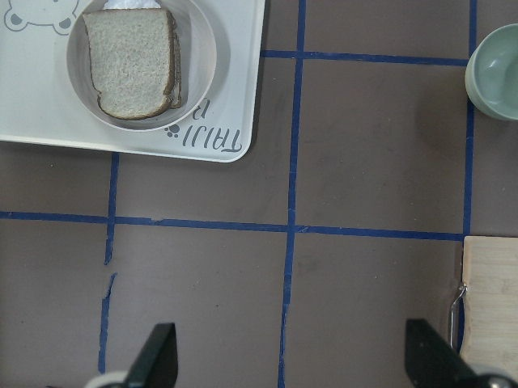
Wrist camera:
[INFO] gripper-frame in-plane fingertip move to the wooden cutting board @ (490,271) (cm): 28.8 to the right, then 8.0 down
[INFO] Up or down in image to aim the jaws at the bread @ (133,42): up
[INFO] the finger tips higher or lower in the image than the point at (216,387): higher
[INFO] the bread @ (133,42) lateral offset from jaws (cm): 17.2 to the left
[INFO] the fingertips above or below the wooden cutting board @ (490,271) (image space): below
